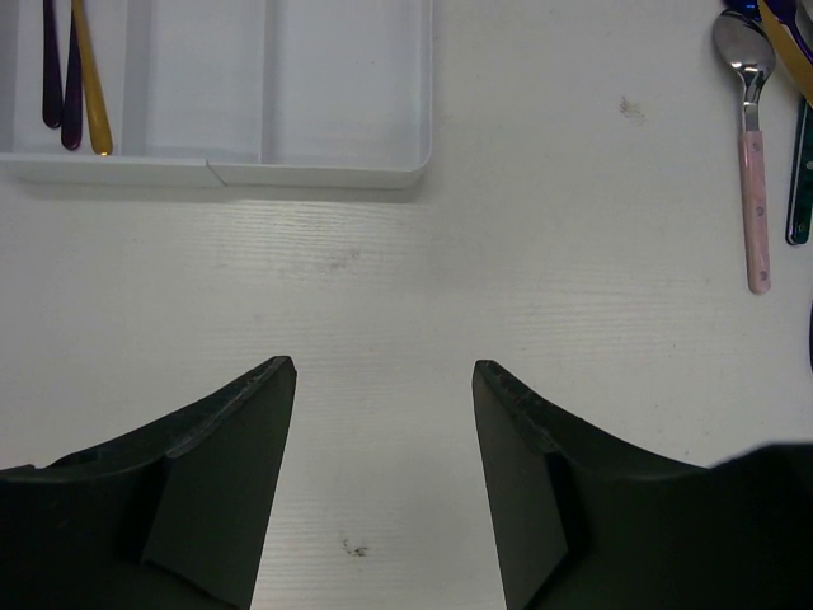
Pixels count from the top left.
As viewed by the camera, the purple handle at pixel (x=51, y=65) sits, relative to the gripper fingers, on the left.
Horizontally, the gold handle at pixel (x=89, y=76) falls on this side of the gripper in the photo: left
